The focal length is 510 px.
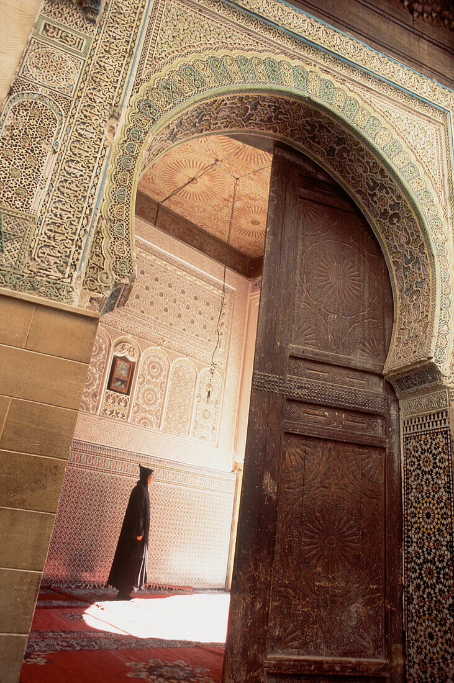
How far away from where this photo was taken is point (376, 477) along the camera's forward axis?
2.96m

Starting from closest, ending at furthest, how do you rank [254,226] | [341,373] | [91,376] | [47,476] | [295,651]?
[47,476]
[295,651]
[341,373]
[91,376]
[254,226]

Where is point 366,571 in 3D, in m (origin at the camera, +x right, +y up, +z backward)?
(0.76, -1.26, -2.77)

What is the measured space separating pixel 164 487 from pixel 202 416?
107 centimetres

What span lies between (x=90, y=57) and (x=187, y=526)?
5.25m

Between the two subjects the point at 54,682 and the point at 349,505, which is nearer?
the point at 54,682

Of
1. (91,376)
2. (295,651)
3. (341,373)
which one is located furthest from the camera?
(91,376)

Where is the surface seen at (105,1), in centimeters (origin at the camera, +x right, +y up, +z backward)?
(-66, 186, -278)

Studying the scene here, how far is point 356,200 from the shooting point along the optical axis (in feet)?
11.4

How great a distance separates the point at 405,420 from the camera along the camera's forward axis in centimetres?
308

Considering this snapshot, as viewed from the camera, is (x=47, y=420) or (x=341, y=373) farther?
(x=341, y=373)

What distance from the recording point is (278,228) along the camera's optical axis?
10.5 ft

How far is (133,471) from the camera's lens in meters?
5.92

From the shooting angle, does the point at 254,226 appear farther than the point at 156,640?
Yes

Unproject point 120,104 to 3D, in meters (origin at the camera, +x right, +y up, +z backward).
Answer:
(-0.54, 1.21, -2.58)

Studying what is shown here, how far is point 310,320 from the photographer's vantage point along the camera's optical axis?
313 cm

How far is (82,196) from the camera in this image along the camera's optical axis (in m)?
2.34

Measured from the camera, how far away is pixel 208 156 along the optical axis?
19.1 ft

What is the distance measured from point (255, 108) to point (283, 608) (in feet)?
9.40

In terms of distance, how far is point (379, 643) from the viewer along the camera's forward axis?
2670 millimetres

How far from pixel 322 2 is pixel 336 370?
2535mm

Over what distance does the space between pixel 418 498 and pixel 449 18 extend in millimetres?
3641

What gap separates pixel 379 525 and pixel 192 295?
181 inches
